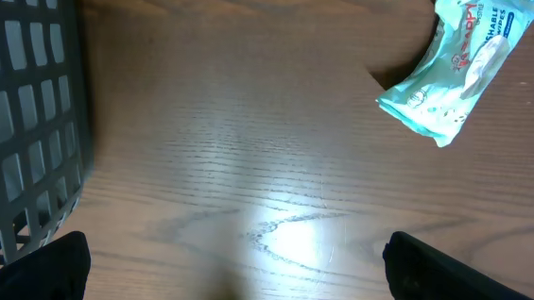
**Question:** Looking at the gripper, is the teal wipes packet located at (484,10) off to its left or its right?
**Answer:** right

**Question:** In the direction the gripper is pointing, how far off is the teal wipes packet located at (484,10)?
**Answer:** 14.4 cm

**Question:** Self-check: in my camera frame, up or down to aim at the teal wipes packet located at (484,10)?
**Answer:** up

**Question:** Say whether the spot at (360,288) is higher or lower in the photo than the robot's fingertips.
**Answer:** lower

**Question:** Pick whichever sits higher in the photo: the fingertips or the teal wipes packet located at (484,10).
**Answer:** the teal wipes packet located at (484,10)

